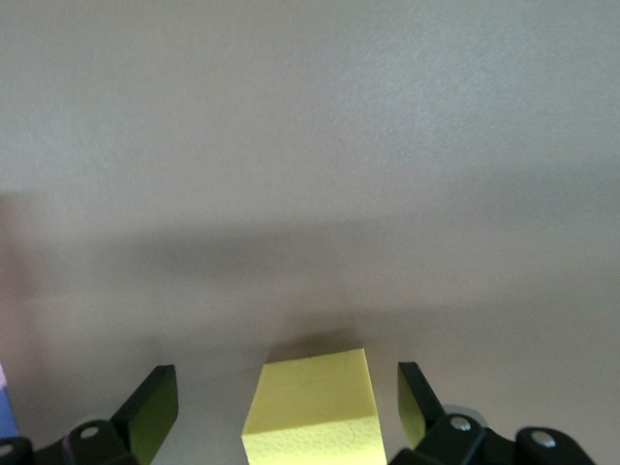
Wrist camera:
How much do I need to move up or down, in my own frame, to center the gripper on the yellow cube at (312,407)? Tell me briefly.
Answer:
Just 0.023 m down.
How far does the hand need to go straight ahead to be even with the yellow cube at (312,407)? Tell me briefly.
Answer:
About 0.009 m along the axis.
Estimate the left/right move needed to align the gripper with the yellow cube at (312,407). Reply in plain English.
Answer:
Roughly 0.011 m to the right for the yellow cube at (312,407).
